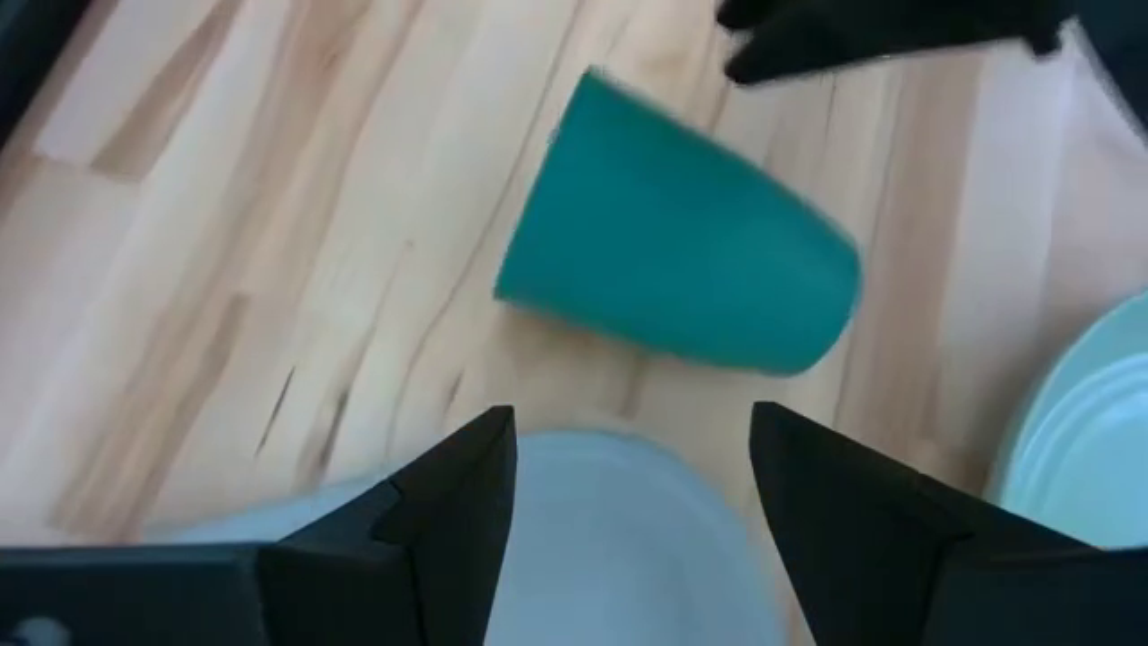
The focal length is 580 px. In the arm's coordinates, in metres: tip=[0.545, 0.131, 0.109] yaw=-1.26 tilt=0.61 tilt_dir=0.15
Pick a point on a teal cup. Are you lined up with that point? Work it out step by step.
Teal cup: at (671, 252)
Going straight down, the gripper lands at: (583, 452)
Gap right in the image ≈ 0.018 m
Gap up in the image ≈ 0.051 m
Image right, in the arm's axes = (cos(yaw), sin(yaw)) = (cos(-1.26), sin(-1.26)) = (0.306, -0.952)
Image up, in the arm's axes = (-sin(yaw), cos(yaw)) = (0.952, 0.306)
Move = gap right × image right + gap up × image up = 0.018 × (0.306, -0.952) + 0.051 × (0.952, 0.306) = (0.054, -0.002) m
Target = tip + move = (0.545, 0.131) + (0.054, -0.002) = (0.599, 0.129) m
Length of the move = √(0.054² + (-0.002)²) = 0.054 m
Lined up (within 0.02 m)? 0.054 ≥ 0.02, so no
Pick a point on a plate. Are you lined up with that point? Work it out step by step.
Plate: at (1069, 478)
Going straight down, the gripper lands at: (583, 452)
Gap right in the image ≈ 0.189 m
Gap up in the image ≈ -0.009 m
Image right, in the arm's axes = (cos(yaw), sin(yaw)) = (cos(-1.26), sin(-1.26)) = (0.306, -0.952)
Image up, in the arm's axes = (-sin(yaw), cos(yaw)) = (0.952, 0.306)
Move = gap right × image right + gap up × image up = 0.189 × (0.306, -0.952) + (-0.009) × (0.952, 0.306) = (0.049, -0.183) m
Target = tip + move = (0.545, 0.131) + (0.049, -0.183) = (0.594, -0.052) m
Length of the move = √(0.049² + (-0.183)²) = 0.189 m
Lined up (within 0.02 m)? 0.189 ≥ 0.02, so no
